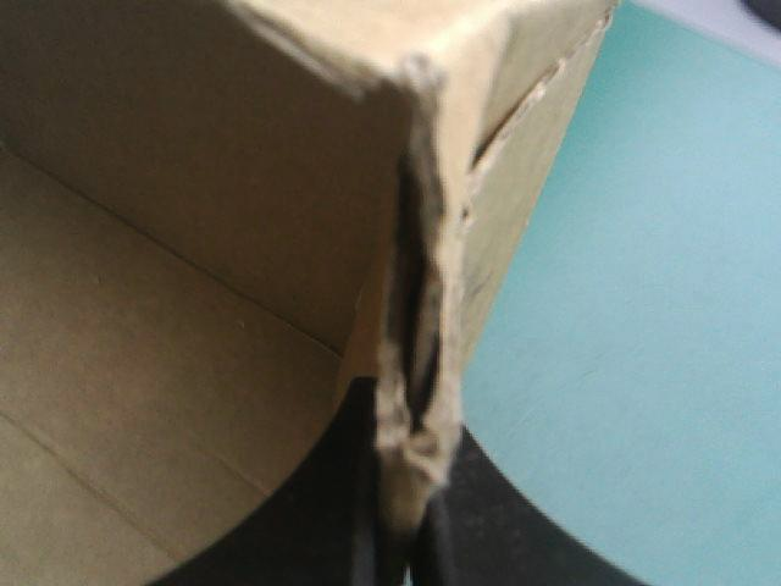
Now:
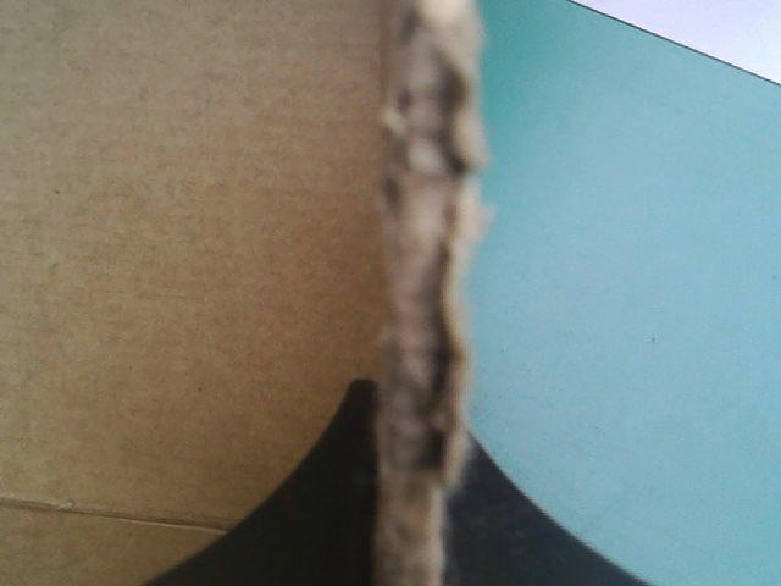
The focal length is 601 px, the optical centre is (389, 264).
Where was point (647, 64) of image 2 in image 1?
[759, 71]
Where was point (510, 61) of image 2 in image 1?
[622, 40]
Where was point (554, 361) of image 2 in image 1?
[675, 323]
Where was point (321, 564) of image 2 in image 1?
on the gripper
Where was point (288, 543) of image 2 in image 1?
on the gripper
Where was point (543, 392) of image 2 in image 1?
[662, 353]
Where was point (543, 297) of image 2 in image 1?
[660, 255]
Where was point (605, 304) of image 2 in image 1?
[730, 275]
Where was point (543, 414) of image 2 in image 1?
[663, 377]
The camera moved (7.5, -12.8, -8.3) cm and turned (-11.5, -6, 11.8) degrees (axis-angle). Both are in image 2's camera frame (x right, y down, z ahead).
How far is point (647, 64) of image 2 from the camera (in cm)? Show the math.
Same point in image 1: (759, 71)
Lens distortion: small
Without the rotation = (759, 71) rotated by (11.5, 6, -11.8) degrees = (829, -191)
Shift in y = -191 − 64 = -255 px
Pixels from centre = -191 − 264 = -455 px
Depth = (focal length × move down − pixels from centre × move ahead) / shift = (601 × (-12.8) − (-455) × (-8.3)) / (-255) = (-7692.8 − 3776.5) / (-255) = -11469.3 / (-255) = 45.0 cm
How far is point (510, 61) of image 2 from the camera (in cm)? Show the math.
Same point in image 1: (622, 40)
Lens distortion: small
Without the rotation = (622, 40) rotated by (11.5, 6, -11.8) degrees = (656, -185)
Shift in y = -185 − 61 = -246 px
Pixels from centre = -185 − 264 = -449 px
Depth = (focal length × move down − pixels from centre × move ahead) / shift = (601 × (-12.8) − (-449) × (-8.3)) / (-246) = (-7692.8 − 3726.7) / (-246) = -11419.5 / (-246) = 46.4 cm
